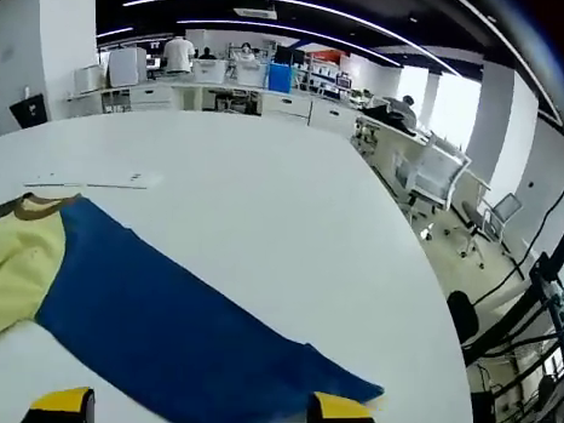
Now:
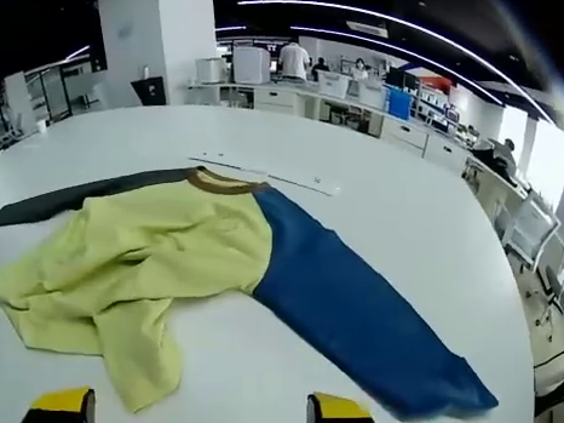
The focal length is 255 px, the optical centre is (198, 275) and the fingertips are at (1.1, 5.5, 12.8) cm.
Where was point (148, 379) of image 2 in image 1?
out of view
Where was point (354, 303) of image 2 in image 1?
[134, 308]
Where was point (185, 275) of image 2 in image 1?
out of view
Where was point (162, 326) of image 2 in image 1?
out of view
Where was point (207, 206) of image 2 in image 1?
[14, 238]
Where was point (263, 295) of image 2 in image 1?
[44, 320]
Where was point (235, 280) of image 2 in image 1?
[19, 311]
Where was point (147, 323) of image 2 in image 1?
out of view
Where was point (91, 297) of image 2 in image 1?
out of view
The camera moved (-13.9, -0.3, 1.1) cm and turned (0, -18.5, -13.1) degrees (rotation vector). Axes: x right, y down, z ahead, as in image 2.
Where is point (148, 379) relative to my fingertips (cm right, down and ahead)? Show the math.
Same point in image 1: out of view, so can't triangulate
Depth ≈ 18.2 cm
Right of the camera ≈ -3.8 cm
Down from the camera ≈ 8.0 cm
From the fingertips = (right, down, depth) − fingertips = (-3.8, 8.0, 18.2) − (1.1, 5.5, 12.8) = (-4.9, 2.5, 5.4) cm
Between the fingers? no
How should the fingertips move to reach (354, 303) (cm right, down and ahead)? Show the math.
Same point in image 1: (134, 308)
Lens distortion: too large to triangulate
Depth ≈ 21.1 cm
Right of the camera ≈ 14.9 cm
Down from the camera ≈ 2.7 cm
From the fingertips = (right, down, depth) − fingertips = (14.9, 2.7, 21.1) − (1.1, 5.5, 12.8) = (13.8, -2.8, 8.3) cm
Between the fingers? no
